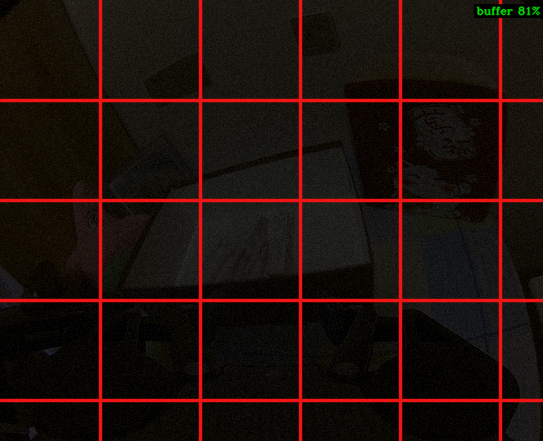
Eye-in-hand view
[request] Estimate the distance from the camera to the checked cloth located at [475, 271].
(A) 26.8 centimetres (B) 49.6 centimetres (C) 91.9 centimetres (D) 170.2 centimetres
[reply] A
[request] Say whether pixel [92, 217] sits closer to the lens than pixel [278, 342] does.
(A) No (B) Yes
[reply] A
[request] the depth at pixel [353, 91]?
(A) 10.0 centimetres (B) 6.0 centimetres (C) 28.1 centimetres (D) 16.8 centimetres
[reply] C
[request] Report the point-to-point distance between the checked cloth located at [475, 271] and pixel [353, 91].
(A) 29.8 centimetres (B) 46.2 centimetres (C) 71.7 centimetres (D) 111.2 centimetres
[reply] A
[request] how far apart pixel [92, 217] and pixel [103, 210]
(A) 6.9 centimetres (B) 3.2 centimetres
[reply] B
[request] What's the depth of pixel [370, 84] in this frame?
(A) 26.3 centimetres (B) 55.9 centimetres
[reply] A
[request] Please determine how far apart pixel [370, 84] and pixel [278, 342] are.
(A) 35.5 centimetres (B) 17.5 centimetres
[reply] A
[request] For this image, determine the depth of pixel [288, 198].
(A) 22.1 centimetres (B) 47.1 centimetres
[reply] B
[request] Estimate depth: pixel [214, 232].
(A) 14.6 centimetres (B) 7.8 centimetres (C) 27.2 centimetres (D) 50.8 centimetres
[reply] D
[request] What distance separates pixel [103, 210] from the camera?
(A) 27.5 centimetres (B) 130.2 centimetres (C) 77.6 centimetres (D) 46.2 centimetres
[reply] D
